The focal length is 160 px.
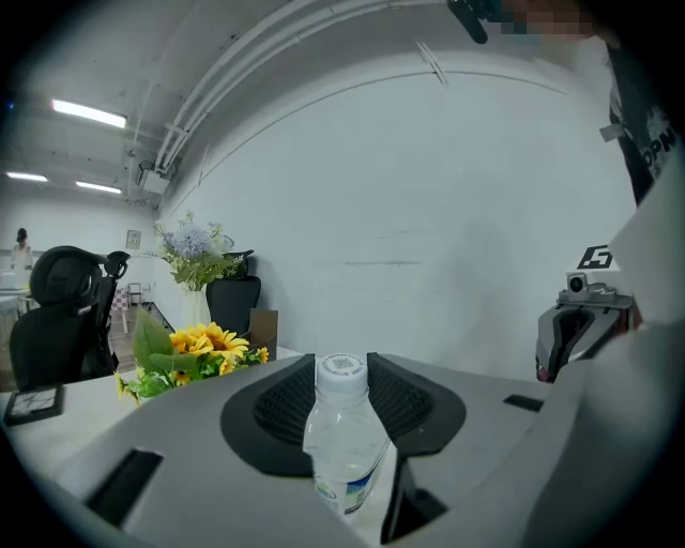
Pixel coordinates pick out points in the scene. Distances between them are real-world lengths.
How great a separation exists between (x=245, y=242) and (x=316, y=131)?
2.644 feet

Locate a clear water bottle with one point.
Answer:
(344, 439)

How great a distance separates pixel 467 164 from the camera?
453 millimetres

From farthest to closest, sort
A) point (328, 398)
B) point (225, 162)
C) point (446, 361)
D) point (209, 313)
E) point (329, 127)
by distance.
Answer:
point (225, 162) → point (329, 127) → point (446, 361) → point (209, 313) → point (328, 398)

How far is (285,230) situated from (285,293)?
328 millimetres

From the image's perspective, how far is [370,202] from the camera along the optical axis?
61.4cm

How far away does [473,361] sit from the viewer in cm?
44.3

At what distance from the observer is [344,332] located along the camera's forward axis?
656mm

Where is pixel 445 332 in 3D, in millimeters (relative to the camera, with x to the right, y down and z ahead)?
(367, 199, 494)

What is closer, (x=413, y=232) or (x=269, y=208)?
(x=413, y=232)

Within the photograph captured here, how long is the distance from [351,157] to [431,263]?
586 mm

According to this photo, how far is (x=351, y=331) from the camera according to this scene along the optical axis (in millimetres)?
642

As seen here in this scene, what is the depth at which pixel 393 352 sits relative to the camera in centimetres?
56.7

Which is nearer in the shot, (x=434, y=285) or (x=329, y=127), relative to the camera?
(x=434, y=285)

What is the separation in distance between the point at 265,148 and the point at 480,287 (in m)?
1.465

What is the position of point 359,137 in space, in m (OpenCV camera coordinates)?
(0.086, -0.666, 0.634)

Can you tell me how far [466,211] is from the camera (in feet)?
1.532

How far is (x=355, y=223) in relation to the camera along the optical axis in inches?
25.15
